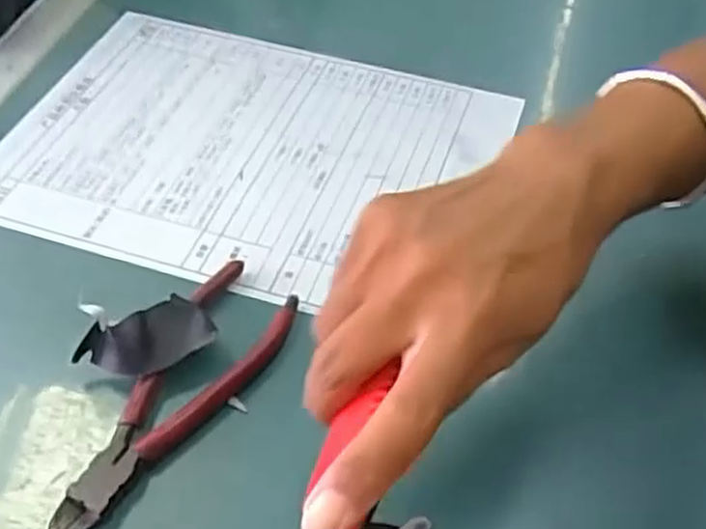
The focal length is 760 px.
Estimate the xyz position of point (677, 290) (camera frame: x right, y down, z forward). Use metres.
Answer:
(0.177, 0.014, 0.405)

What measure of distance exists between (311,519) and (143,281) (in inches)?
8.93

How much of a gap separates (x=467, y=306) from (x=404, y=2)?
2.054 feet

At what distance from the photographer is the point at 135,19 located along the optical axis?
55.7 centimetres

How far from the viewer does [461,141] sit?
0.482 m

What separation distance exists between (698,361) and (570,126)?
0.162 m

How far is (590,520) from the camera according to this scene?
1.114 ft

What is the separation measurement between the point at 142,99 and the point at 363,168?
15.6cm

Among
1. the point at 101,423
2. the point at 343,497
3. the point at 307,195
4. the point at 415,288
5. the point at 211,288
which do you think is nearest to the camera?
the point at 343,497

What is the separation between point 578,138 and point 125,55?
0.360 metres

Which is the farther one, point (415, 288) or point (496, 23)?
point (496, 23)

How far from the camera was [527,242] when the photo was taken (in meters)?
0.251

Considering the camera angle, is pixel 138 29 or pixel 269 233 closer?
pixel 269 233

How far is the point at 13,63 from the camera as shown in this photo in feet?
1.733

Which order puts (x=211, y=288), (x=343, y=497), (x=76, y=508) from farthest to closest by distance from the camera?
(x=211, y=288) → (x=76, y=508) → (x=343, y=497)

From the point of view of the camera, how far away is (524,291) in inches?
9.54

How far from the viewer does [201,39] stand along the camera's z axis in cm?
54.9

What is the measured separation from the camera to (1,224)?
434mm

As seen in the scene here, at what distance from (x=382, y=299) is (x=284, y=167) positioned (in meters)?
0.237

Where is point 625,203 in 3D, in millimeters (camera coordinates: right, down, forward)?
(104, -23, 285)

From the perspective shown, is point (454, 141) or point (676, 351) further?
point (454, 141)

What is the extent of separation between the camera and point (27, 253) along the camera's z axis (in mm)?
422

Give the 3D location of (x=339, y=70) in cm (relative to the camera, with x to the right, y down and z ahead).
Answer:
(-0.9, -13.3, 52.6)
